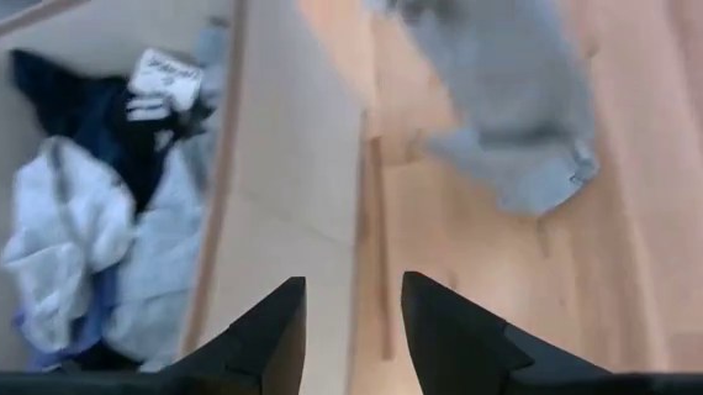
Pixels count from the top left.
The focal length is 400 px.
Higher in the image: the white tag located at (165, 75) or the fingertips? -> the white tag located at (165, 75)
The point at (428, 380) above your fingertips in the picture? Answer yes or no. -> no
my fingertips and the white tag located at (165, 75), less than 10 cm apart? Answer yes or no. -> no
